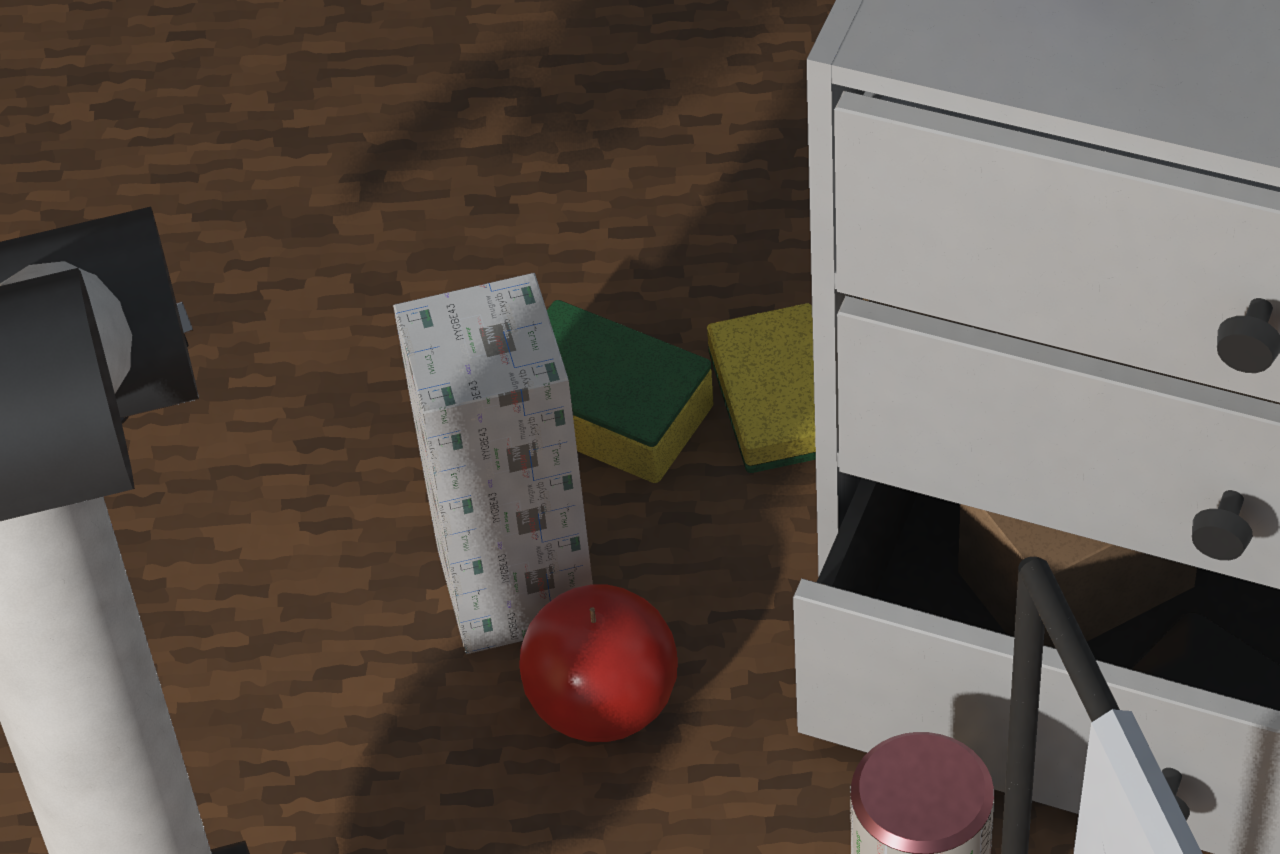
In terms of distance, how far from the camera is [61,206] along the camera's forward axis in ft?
6.145

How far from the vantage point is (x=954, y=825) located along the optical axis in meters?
1.426

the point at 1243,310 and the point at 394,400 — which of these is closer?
the point at 1243,310

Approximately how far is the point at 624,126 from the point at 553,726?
45.1 centimetres

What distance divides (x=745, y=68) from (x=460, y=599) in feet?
1.506

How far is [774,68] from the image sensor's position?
6.271 feet

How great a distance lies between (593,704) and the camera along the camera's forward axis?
1.561 meters

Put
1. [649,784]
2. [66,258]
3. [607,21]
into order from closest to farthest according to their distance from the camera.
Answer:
[66,258] → [649,784] → [607,21]

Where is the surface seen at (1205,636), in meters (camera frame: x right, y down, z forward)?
(0.290, 0.108, 1.603)

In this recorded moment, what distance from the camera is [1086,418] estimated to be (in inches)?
56.16

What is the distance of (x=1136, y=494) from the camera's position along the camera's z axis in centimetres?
145.5

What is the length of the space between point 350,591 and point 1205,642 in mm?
453

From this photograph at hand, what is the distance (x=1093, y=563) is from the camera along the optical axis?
156.2cm

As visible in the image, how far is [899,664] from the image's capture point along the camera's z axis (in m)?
1.511

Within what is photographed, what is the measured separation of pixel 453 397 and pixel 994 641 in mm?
283

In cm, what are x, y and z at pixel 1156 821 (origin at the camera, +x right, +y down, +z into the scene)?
(17.0, 13.0, 103.1)

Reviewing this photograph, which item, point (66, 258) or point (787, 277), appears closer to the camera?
point (66, 258)
